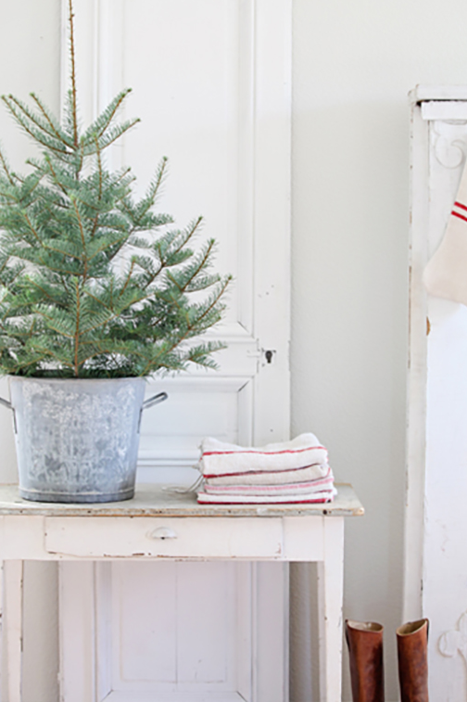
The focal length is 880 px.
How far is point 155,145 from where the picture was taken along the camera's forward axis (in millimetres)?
2462

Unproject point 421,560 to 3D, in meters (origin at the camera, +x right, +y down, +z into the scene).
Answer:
(0.50, 0.56, 2.36)

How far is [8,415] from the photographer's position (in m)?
2.51

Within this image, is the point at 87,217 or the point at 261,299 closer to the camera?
the point at 87,217

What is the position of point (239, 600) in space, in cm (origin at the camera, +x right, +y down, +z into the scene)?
(2, 70, 249)

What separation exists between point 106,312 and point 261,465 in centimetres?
52

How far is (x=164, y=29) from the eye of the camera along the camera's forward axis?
8.07ft

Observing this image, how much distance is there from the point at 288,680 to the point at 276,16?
1.87 meters

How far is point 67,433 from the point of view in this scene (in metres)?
2.05

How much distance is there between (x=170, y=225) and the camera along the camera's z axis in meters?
2.45

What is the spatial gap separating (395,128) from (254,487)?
112 cm

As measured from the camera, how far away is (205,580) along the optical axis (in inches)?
98.5

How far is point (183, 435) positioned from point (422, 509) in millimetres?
679

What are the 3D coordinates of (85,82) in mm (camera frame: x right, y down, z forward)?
(-414, -753, 2439)

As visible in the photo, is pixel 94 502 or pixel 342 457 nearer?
pixel 94 502

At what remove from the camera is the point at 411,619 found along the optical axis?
236cm

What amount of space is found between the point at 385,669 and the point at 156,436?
3.02ft

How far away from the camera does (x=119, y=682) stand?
2.49 metres

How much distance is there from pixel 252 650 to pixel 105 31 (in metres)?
1.78

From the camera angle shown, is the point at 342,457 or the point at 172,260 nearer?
the point at 172,260

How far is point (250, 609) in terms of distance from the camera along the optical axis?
8.14 ft
